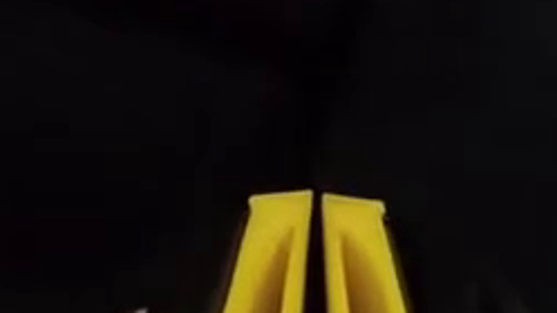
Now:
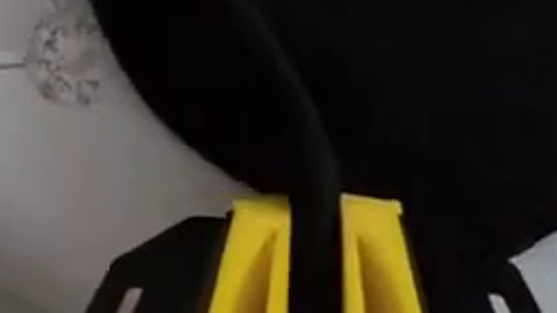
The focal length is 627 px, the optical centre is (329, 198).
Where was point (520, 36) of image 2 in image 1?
[234, 16]
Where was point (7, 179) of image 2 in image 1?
out of view
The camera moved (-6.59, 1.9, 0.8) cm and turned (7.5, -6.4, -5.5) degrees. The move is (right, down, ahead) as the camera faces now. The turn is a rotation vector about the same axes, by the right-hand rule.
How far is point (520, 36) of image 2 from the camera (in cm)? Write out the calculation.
In image 1: (234, 16)
Lens distortion: too large to triangulate
Estimated depth ≈ 19.5 cm
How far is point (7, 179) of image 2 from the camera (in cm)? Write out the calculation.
In image 1: out of view, so can't triangulate
Estimated depth ≈ 16.7 cm
